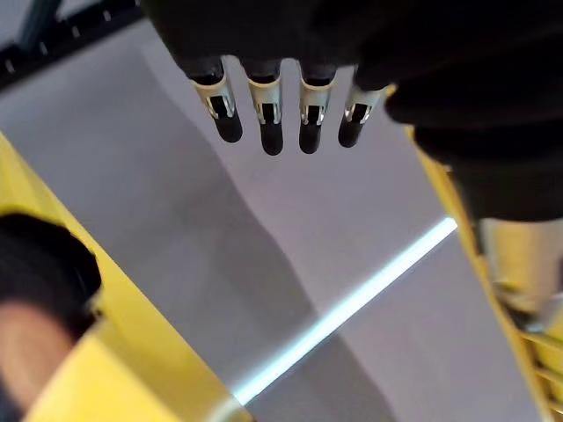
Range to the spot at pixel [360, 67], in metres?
Around 0.050 m.
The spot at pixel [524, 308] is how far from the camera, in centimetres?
The depth is 17.3 cm.
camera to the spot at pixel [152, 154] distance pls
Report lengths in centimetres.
I'd estimate 67.8 cm.
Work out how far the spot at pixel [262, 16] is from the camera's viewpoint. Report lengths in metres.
Roughly 0.048 m from the viewpoint.
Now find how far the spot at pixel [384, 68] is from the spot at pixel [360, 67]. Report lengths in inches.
They're about 0.2 in apart.
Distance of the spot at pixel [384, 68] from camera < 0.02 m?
no
